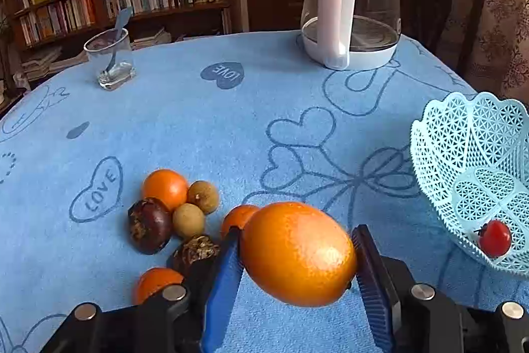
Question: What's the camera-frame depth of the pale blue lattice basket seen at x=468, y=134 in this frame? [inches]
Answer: Close to 11.4 inches.

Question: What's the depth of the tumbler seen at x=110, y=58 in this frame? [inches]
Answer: Close to 14.9 inches.

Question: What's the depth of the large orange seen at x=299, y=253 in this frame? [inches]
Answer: Close to 3.8 inches.

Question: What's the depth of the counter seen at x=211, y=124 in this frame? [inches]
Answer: Close to 13.1 inches.

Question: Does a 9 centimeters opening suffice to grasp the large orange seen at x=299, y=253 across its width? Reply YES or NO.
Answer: YES

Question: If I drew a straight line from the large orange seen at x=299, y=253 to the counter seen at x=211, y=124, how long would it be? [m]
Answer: Around 0.262 meters, point to point.

